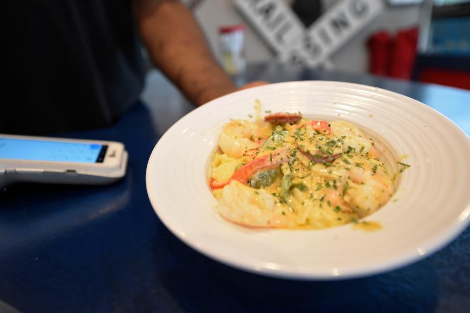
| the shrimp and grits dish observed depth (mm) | 318 |
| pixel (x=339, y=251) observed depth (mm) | 225 |
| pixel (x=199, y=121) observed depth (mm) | 379 |
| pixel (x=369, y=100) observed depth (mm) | 378 |
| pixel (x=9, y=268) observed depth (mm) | 304 |
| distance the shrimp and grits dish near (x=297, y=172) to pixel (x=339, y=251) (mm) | 103 |
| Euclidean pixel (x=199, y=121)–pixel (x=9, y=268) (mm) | 218 |
